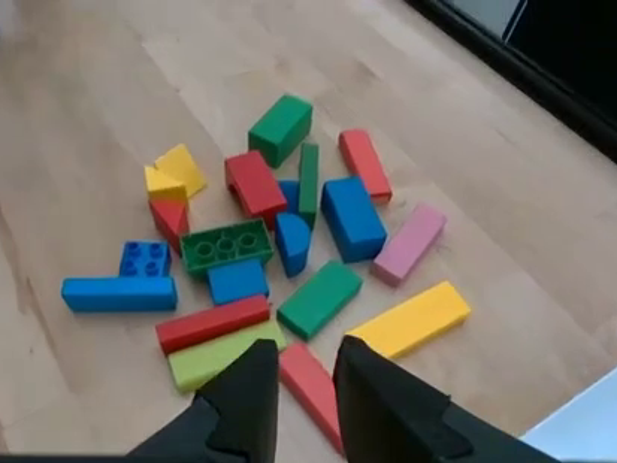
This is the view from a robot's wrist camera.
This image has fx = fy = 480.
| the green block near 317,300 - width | 31 mm |
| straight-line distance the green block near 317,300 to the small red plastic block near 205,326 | 81 mm |
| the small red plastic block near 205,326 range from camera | 317 mm |
